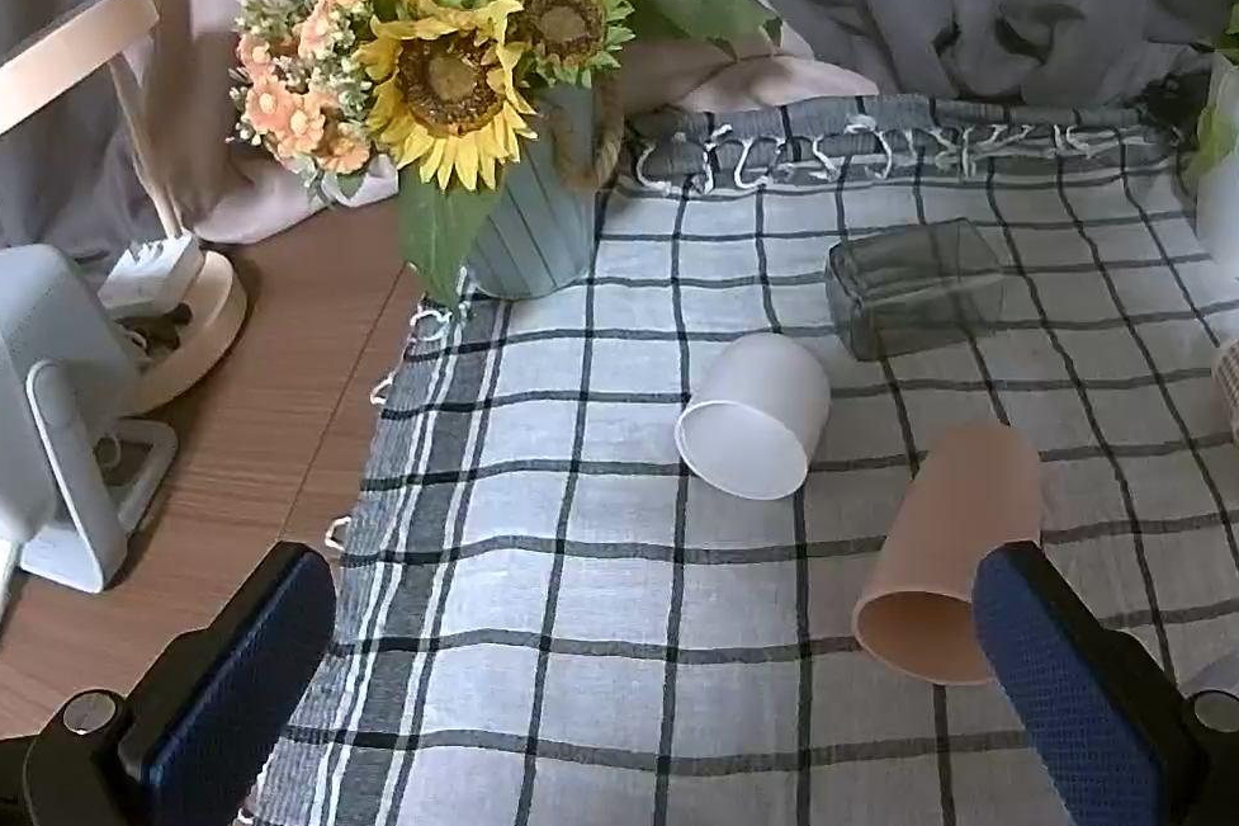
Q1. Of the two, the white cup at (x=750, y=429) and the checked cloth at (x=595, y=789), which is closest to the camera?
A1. That's the checked cloth.

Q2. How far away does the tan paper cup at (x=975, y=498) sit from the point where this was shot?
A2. Somewhere near 12.1in.

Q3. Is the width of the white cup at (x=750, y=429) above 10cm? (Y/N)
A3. N

